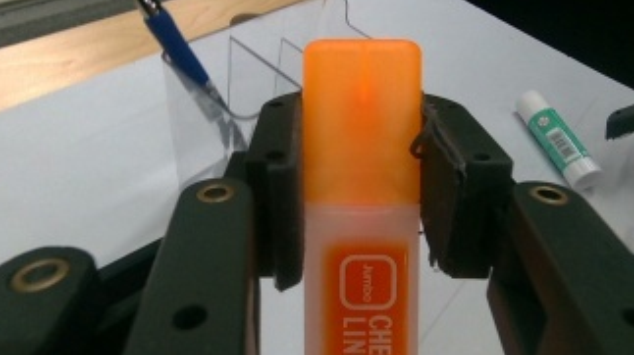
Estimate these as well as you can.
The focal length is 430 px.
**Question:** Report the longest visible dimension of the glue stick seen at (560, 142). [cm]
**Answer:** 9.9

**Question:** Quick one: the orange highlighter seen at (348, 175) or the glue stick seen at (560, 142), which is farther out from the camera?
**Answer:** glue stick

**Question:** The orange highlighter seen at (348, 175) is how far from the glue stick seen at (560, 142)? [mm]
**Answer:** 321

